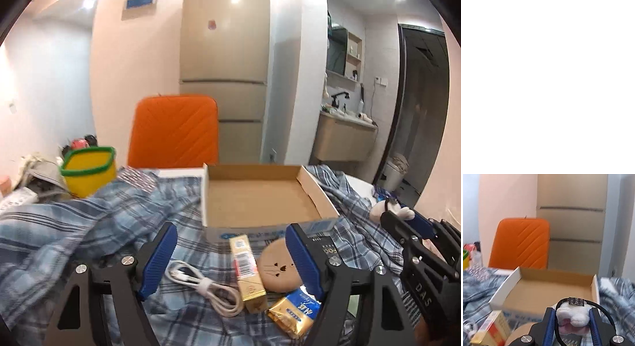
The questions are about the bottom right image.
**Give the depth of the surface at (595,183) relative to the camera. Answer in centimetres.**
90.9

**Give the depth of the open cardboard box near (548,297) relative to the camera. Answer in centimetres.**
37.7

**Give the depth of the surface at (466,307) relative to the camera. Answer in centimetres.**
31.7

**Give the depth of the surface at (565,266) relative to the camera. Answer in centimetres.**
117.5

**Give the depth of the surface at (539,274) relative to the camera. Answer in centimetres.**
44.5

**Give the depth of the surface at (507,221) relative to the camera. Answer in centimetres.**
76.2

